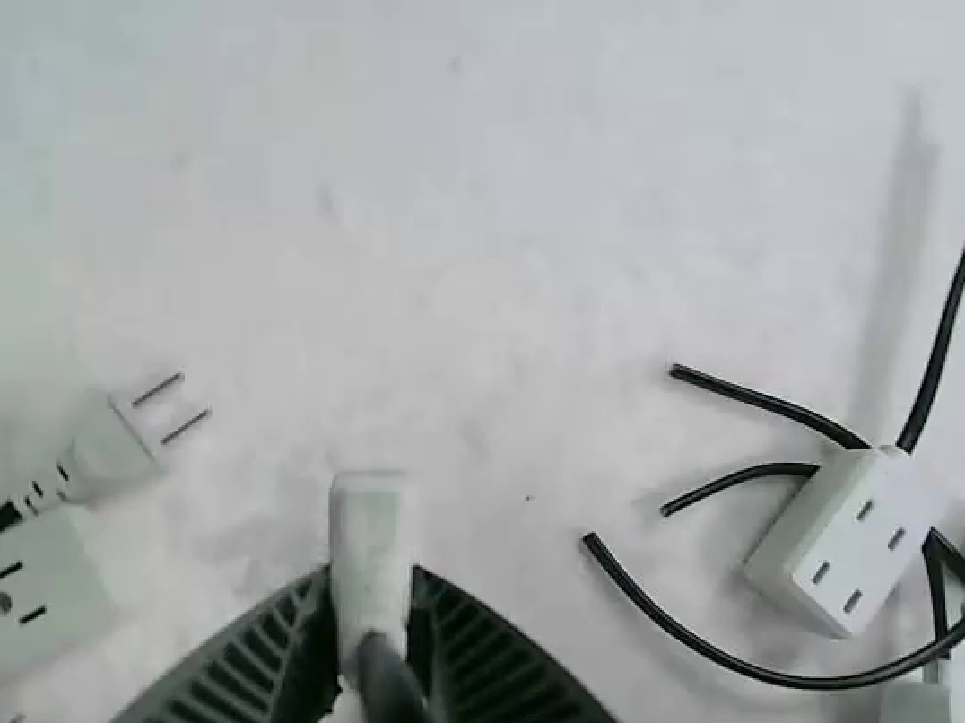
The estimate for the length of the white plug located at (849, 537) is 5 cm.
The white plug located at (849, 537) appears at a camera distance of 22 cm.
